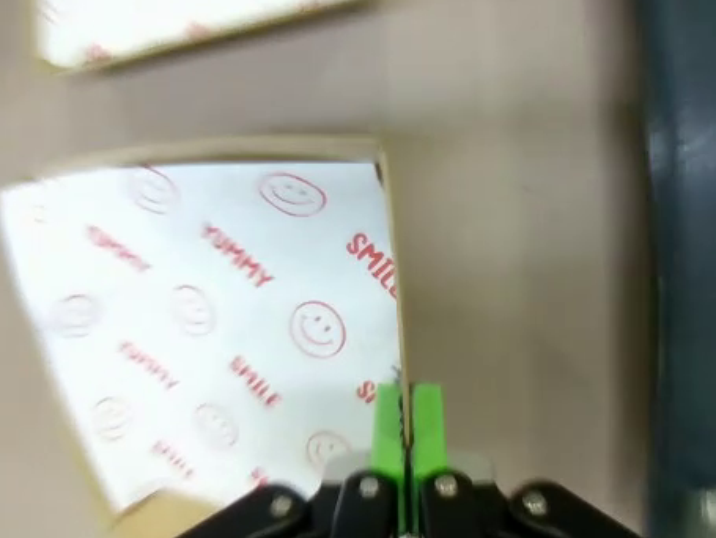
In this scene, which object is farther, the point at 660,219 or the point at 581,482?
the point at 581,482

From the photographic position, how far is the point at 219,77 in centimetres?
19.3

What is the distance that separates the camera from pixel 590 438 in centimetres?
20.0

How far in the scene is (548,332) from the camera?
195 millimetres

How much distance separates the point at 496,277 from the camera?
19.4cm

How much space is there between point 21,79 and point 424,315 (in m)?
0.194

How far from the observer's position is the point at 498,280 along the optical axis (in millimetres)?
194

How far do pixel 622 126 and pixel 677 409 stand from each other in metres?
0.110

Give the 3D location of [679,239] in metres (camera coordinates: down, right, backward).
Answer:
(-0.010, 0.112, -0.178)

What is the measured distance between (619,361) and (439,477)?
0.405 feet

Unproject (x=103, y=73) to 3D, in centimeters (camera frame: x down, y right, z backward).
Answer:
(-7.5, -10.0, -19.9)

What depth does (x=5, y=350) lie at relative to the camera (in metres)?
0.238

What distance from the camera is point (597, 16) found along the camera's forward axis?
0.556ft

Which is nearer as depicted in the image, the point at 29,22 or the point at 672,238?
the point at 672,238

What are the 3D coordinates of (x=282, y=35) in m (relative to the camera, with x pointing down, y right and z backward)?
(-0.081, -0.027, -0.187)

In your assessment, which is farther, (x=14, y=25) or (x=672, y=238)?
(x=14, y=25)

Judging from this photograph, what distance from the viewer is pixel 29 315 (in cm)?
22.7

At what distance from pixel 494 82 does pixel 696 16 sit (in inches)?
3.06

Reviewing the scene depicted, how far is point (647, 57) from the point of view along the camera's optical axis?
0.167 meters

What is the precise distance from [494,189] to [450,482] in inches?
4.51

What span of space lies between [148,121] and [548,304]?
161 mm
